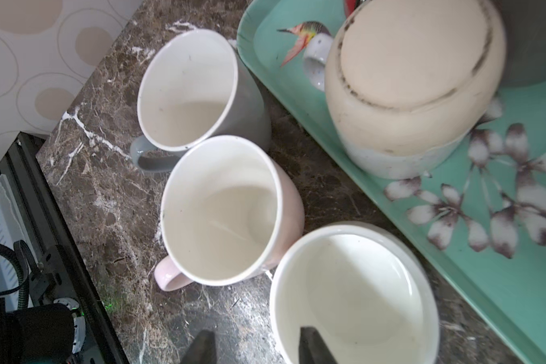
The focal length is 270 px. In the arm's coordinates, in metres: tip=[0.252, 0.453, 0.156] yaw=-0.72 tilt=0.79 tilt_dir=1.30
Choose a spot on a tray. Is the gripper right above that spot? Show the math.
Tray: at (540, 326)
Spot straight below the gripper: (324, 292)
Error right in the image ≈ 0.131 m
Error up in the image ≈ -0.014 m
Image right, in the arm's axes = (cos(yaw), sin(yaw)) = (cos(-0.72), sin(-0.72)) = (0.752, -0.659)
Image up, in the arm's axes = (-sin(yaw), cos(yaw)) = (0.659, 0.752)
Move = error right · image right + error up · image up = 0.131 · (0.752, -0.659) + (-0.014) · (0.659, 0.752) = (0.089, -0.097) m
New position = tip + move = (0.252, 0.453) + (0.089, -0.097) = (0.341, 0.356) m
Length of the move = √(0.089² + (-0.097)²) = 0.132 m
Lined up (within 0.02 m)? 0.132 ≥ 0.02, so no
